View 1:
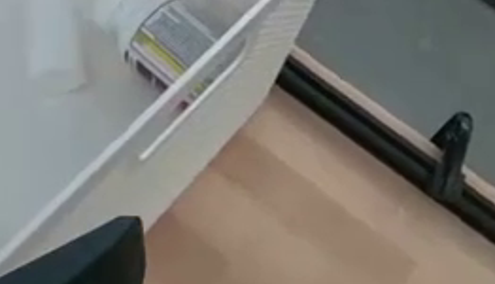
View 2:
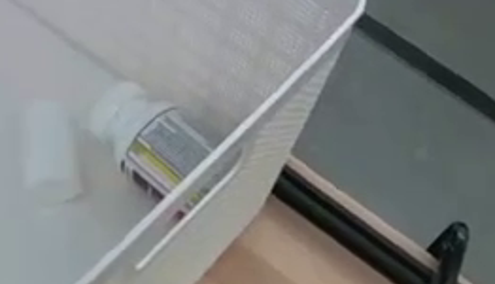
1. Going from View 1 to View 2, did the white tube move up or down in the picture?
Down.
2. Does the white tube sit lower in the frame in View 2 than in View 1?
Yes.
